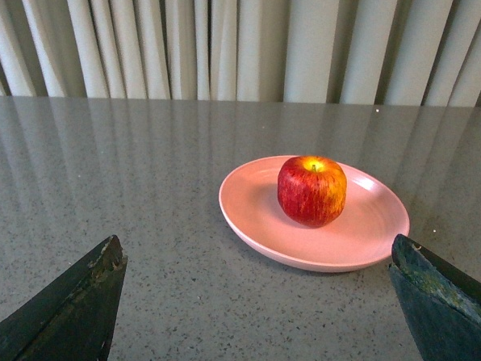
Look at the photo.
(1) How far must the arm move sideways so the gripper is aligned with the plate at (x=356, y=241) in cm?
Solution: right by 12.4
(2) The distance from the gripper fingertips to the apple at (x=311, y=191) is what in cm? Leave out the unit.
Solution: 21.6
(3) Vertical misalignment, gripper frame, to the plate at (x=356, y=241): how much and which way in cm?
Solution: down by 15.0
